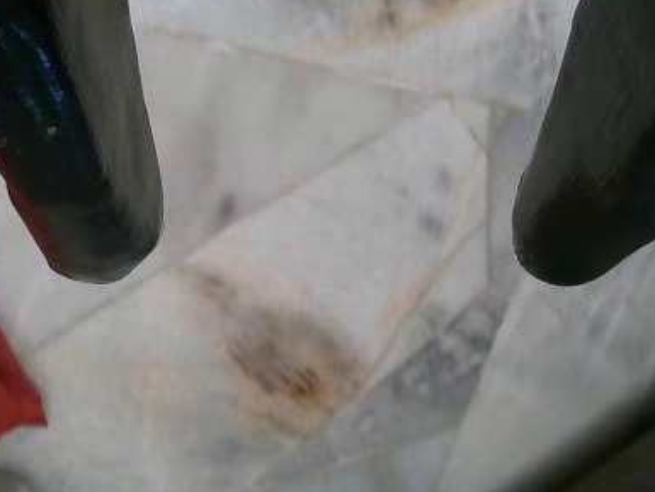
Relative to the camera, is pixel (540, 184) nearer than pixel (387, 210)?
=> yes
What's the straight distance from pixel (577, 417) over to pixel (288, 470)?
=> 40.2 centimetres
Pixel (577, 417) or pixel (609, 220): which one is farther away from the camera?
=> pixel (577, 417)
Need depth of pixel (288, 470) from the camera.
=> 75.1 centimetres
